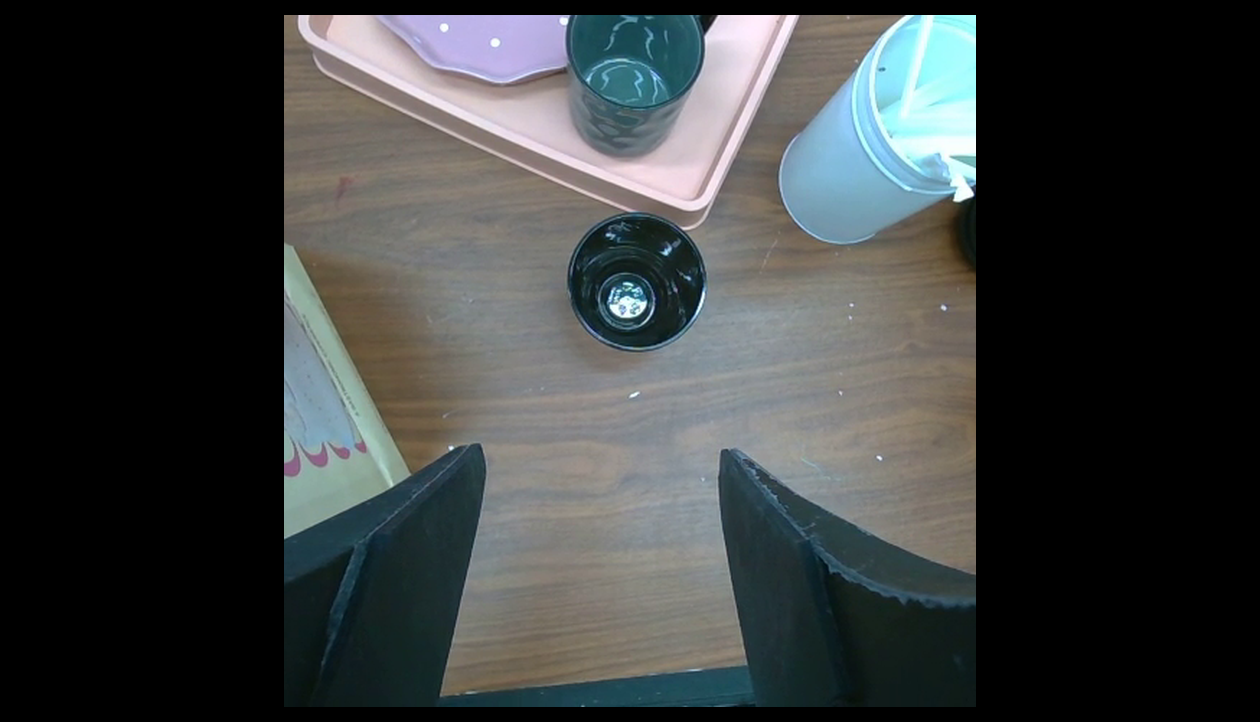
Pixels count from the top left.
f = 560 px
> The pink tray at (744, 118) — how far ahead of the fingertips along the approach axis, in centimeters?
35.0
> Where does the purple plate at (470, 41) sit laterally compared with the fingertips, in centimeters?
left 11.1
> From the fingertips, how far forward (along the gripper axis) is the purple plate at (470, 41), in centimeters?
38.9
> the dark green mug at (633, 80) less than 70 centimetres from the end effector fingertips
yep
